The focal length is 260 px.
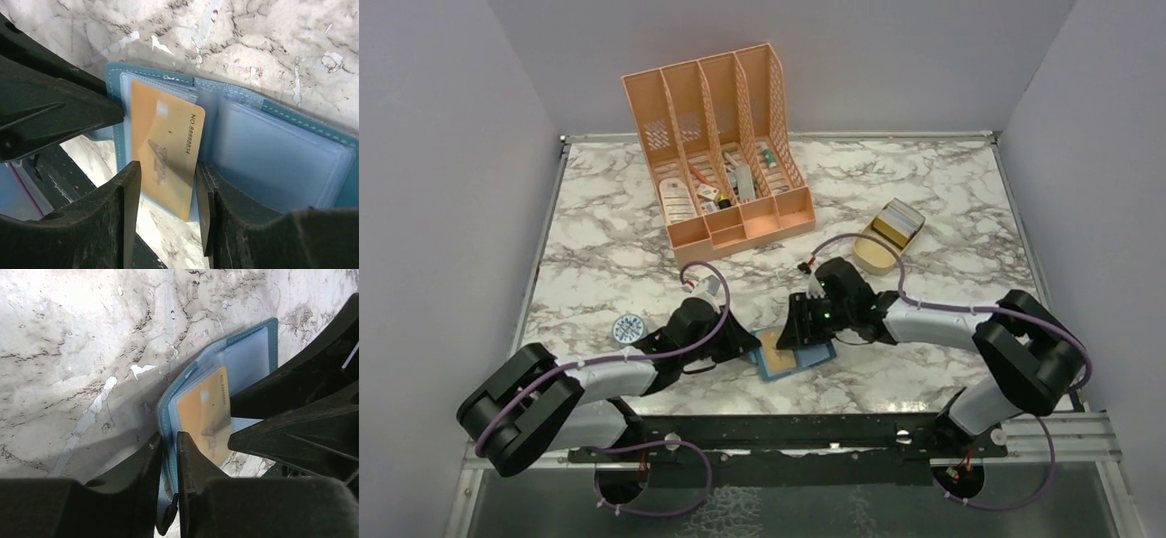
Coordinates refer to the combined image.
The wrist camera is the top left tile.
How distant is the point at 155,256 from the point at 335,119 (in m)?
0.202

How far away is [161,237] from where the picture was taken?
0.225m

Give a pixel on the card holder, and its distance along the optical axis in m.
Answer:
(282, 162), 0.121 m

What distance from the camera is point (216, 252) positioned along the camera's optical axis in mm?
78

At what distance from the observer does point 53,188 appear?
1.132 ft

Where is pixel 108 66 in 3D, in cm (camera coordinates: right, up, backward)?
(-4.3, 4.1, -15.5)

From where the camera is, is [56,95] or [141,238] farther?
[141,238]

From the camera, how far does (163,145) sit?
0.157m

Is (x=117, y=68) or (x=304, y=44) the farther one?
(x=117, y=68)

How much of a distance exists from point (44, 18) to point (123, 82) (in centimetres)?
14.3

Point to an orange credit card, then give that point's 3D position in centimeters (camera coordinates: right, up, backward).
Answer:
(164, 139), at (-0.9, -0.3, -15.5)

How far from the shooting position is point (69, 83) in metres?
0.150

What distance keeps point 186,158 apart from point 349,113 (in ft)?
0.276

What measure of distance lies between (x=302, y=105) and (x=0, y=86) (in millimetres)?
156

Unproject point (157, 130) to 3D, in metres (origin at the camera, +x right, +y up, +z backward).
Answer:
(-0.013, 0.003, -0.155)

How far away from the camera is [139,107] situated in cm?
15.7

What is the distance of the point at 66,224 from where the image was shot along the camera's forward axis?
61 millimetres

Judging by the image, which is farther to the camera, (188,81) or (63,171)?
(63,171)

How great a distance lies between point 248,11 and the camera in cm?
12.1
